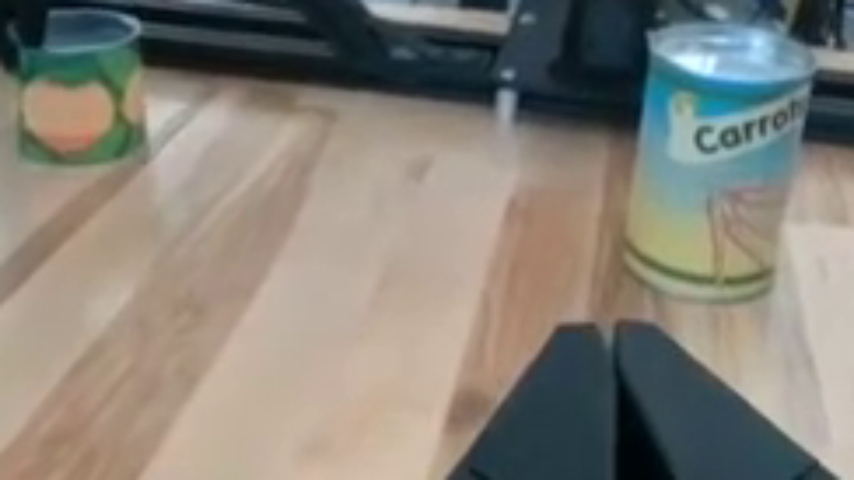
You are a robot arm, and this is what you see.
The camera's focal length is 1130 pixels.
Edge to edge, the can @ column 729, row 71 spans 6.1cm.
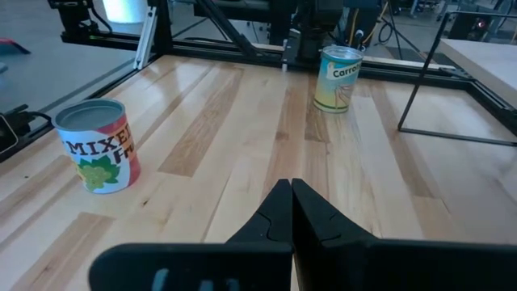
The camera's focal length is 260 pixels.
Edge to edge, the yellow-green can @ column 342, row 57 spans 5.9cm.
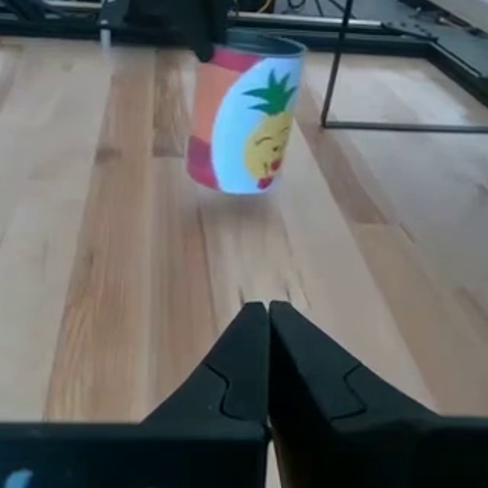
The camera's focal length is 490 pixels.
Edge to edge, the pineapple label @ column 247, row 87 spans 6.1cm.
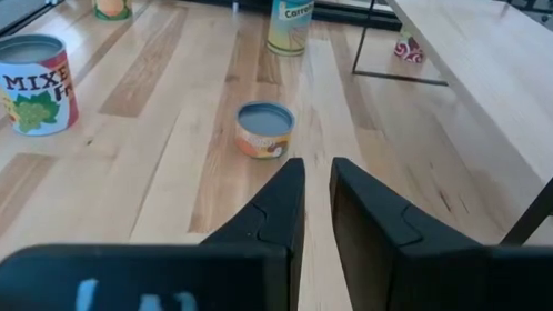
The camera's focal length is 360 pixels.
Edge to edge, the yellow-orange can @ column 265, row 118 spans 5.8cm.
